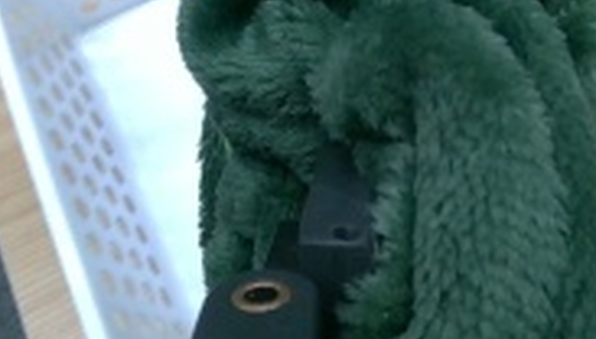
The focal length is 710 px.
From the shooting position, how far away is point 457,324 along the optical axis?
0.068 meters

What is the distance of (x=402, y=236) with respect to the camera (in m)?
0.078

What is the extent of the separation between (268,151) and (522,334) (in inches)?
1.97

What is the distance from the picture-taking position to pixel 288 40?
0.098 meters

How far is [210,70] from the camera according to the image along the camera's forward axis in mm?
104

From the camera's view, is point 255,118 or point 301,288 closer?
point 301,288

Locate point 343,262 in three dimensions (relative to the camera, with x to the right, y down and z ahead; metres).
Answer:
(0.005, 0.010, 0.078)

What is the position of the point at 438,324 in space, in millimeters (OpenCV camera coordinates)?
(14, 15, 68)

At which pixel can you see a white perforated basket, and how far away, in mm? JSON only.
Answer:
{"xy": [50, 60], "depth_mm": 295}

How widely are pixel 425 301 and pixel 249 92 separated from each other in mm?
43

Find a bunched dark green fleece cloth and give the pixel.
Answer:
[464,60]

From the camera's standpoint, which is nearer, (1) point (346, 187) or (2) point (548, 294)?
(2) point (548, 294)

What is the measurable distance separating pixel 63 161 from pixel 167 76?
0.087 meters

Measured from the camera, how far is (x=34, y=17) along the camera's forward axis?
0.985ft

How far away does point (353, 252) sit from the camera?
0.254ft

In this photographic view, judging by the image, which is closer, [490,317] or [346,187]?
[490,317]

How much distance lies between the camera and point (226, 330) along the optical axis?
0.071 meters

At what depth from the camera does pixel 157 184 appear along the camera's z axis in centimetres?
31.4

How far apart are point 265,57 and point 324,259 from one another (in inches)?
1.37
